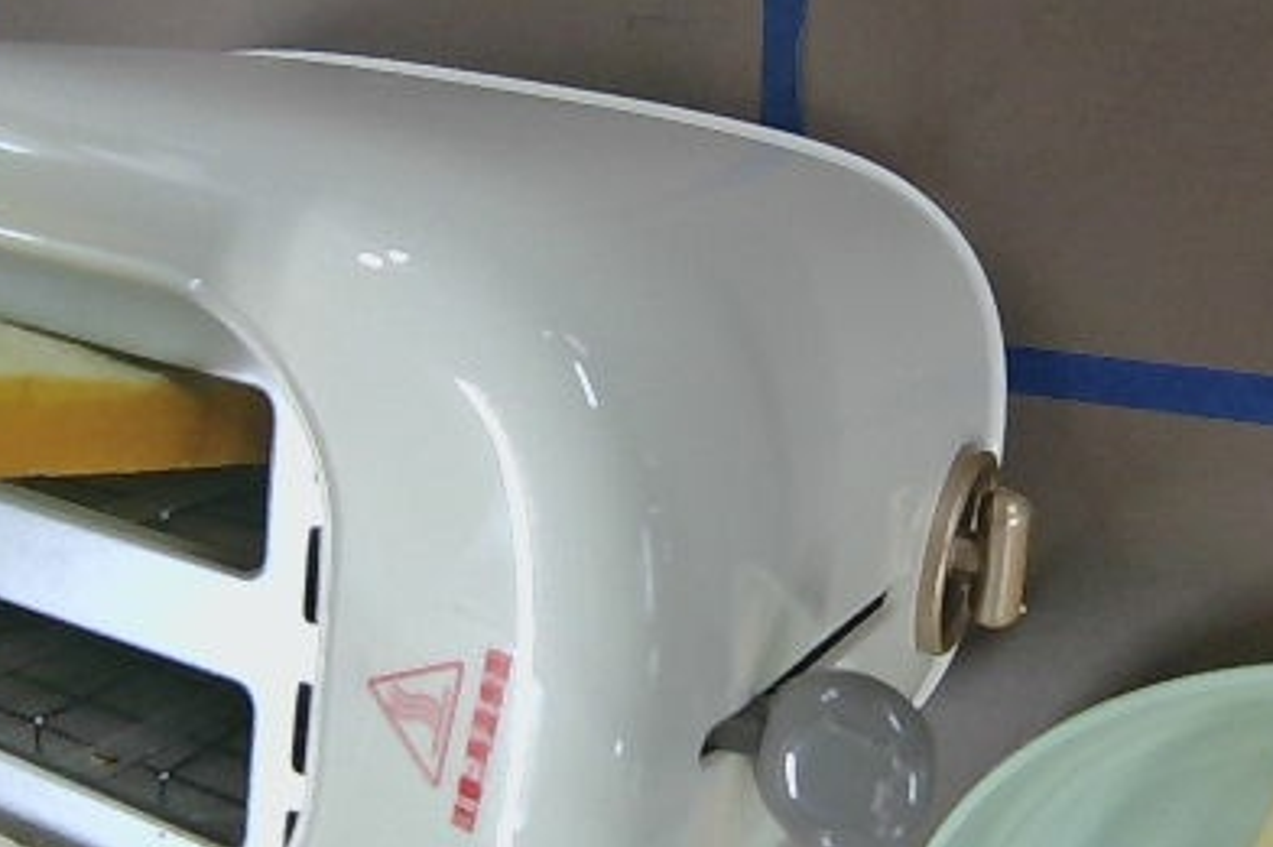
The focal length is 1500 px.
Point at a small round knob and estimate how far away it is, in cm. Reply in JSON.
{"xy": [842, 767], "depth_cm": 18.8}
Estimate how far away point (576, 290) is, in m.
0.178
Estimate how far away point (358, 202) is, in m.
0.183
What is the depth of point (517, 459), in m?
0.174
